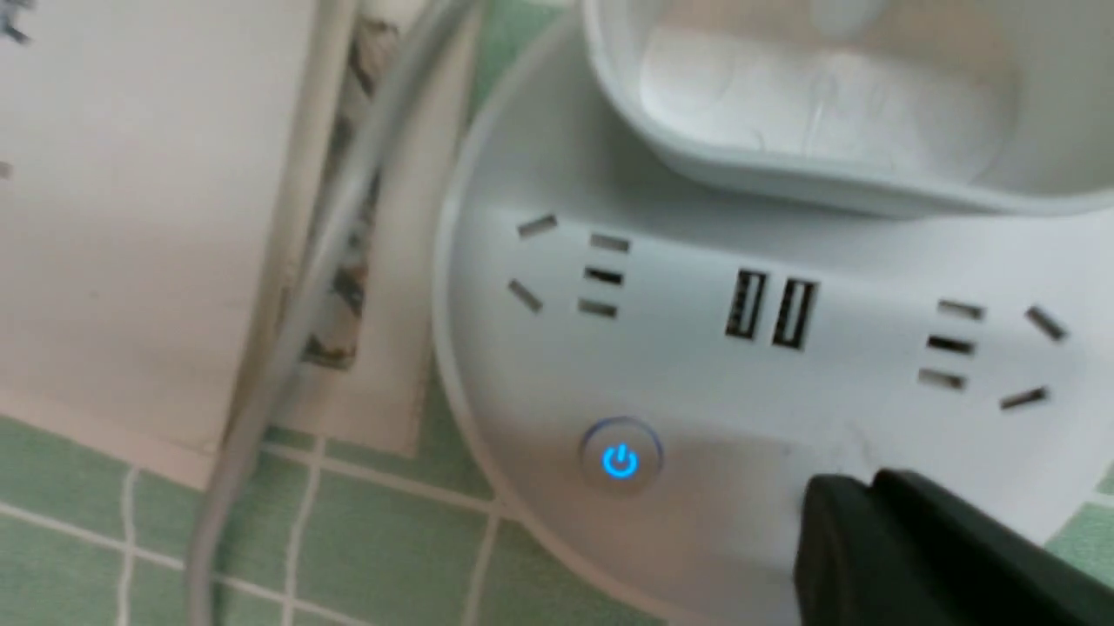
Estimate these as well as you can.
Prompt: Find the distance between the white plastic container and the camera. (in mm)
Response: 141

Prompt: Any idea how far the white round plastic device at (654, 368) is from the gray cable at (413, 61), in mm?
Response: 80

